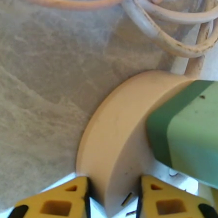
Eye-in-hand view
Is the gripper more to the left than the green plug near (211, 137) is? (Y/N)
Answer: Y.
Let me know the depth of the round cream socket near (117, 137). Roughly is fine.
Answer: 8 cm.
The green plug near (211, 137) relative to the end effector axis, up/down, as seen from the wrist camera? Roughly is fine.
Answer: Up 4 cm.
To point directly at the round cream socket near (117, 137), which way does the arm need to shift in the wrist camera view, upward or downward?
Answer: Up.
